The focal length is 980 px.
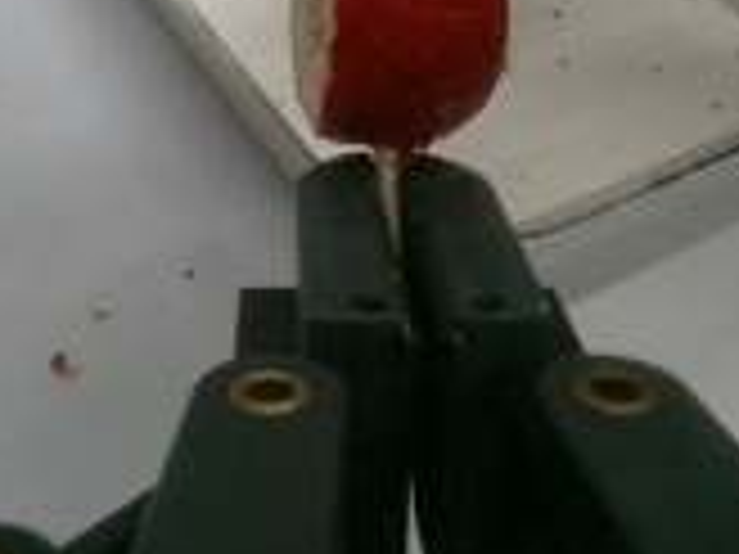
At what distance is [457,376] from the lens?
75 millimetres

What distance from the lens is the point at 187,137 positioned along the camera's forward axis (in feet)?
0.572

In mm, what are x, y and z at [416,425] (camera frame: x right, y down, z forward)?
(4, 12, 84)

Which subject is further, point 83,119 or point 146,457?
point 83,119

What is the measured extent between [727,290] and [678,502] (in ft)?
0.438

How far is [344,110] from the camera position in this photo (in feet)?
0.297

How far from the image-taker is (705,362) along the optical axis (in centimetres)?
17.3

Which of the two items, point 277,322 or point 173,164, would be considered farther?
point 173,164

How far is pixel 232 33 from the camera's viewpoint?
0.627 feet

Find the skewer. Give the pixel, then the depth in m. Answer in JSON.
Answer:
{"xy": [389, 191], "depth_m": 0.096}

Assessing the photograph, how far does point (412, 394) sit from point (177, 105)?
0.111 m

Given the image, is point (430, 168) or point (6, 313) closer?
point (430, 168)

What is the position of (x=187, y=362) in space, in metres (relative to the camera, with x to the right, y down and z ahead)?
(-0.028, 0.013, 0.146)

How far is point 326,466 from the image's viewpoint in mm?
63

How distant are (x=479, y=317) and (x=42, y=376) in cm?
8.5

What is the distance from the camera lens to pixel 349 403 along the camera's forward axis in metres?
0.070

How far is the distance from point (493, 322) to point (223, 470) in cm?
2.4

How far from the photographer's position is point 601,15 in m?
0.228
